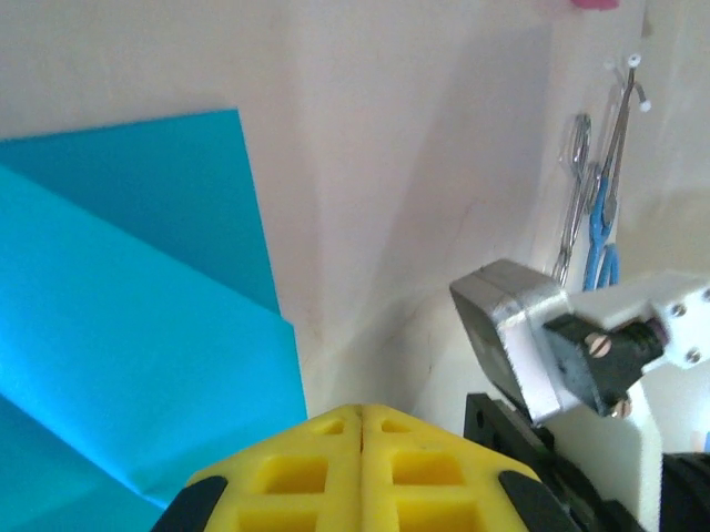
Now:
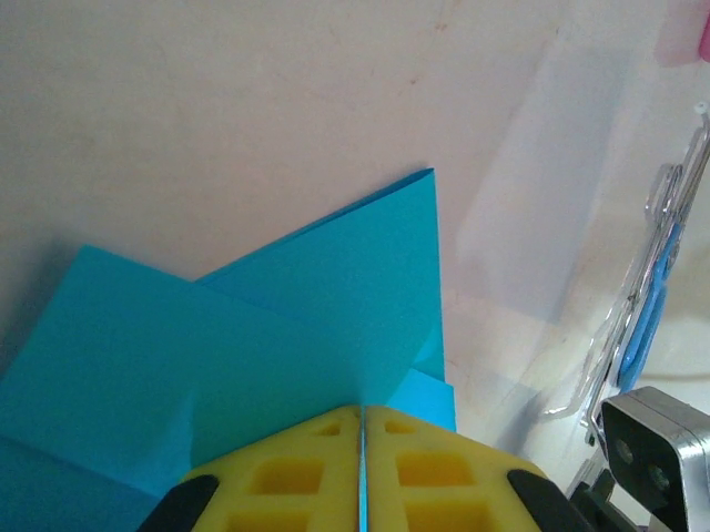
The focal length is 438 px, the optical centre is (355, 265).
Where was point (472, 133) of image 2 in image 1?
[216, 36]
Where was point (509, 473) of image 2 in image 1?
on the gripper
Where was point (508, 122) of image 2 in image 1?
[275, 32]
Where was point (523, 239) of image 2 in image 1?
[350, 165]
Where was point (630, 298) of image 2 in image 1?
[562, 252]
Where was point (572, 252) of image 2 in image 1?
[444, 189]
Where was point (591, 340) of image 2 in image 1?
hidden
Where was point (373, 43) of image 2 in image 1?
out of view
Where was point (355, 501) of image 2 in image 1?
on the gripper
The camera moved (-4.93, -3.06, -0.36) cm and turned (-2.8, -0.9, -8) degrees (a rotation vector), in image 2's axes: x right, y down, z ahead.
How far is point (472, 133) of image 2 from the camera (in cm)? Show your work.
Match in image 1: (216, 36)
Lens distortion: small
Without the rotation = (216, 36) rotated by (2.8, 0.9, 8) degrees = (255, -8)
Disparity in x = 255 − 472 = -217 px
Pixels from centre = 255 − 355 = -100 px
Depth = (focal length × move right − pixels from centre × move ahead) ÷ disparity = (438 × (-4.93) − (-100) × (-0.36)) ÷ (-217) = (-2159.34 − 36) ÷ (-217) = -2195.34 ÷ (-217) = 10.1 cm
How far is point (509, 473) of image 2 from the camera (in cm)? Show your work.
Match in image 1: it moves with the camera, so can't triangulate
Depth ≈ 6.3 cm
